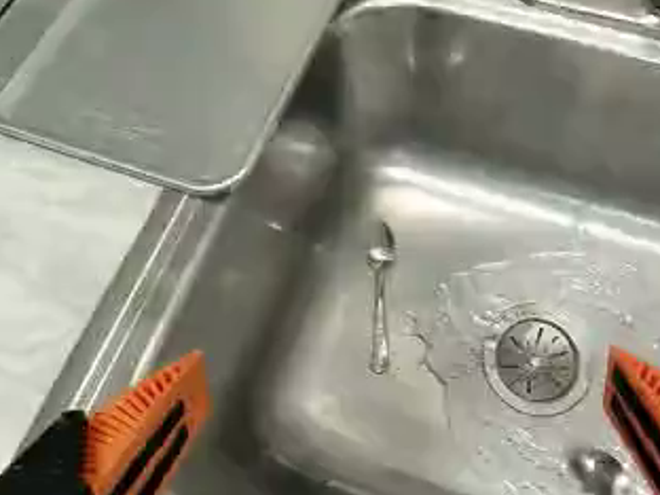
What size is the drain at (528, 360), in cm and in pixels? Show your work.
Physical size: about 8.5 cm
Edge pixels: (493, 360), (578, 360)
Size in the image = 578 - 493 = 85 px
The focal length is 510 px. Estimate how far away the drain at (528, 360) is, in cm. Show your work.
Distance from the camera = focal length * physical size / size in the image = 510 * 8.5 / 85 = 51.0 cm
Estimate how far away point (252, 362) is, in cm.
45.7
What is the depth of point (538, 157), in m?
0.52
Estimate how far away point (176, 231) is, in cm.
34.7
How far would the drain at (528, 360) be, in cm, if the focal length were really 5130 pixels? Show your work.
Distance from the camera = focal length * physical size / size in the image = 5130 * 8.5 / 85 = 513.0 cm
